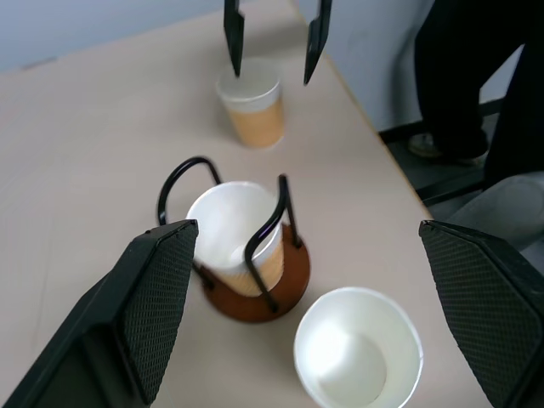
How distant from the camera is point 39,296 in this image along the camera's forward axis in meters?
0.34

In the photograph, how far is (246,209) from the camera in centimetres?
26.0

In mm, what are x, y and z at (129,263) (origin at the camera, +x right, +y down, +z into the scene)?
(-30, 12, 71)

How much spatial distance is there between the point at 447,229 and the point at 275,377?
225 millimetres

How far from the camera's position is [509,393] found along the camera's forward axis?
0.07 metres

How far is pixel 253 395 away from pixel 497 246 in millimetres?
243

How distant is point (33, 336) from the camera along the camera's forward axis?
1.038 ft

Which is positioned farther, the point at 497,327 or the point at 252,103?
the point at 252,103

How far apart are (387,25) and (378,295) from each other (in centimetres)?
94.2

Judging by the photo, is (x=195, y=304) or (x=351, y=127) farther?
(x=351, y=127)

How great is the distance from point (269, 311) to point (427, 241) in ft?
0.69

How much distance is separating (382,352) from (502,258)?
8.62 inches

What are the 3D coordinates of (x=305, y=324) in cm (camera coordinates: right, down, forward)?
(2.2, 7.7, 21.7)

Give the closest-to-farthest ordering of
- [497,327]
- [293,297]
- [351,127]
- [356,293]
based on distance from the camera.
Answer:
1. [497,327]
2. [356,293]
3. [293,297]
4. [351,127]

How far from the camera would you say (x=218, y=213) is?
0.836 ft

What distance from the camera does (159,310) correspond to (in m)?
0.07

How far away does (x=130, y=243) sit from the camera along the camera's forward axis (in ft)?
0.26

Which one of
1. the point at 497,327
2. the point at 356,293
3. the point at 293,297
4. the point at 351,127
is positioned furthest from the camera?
the point at 351,127

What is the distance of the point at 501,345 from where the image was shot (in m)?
0.07

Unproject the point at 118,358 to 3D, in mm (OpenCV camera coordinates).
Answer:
(-28, 28, 61)

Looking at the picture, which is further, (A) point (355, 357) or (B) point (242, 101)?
(B) point (242, 101)

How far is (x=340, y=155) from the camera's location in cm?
37.9
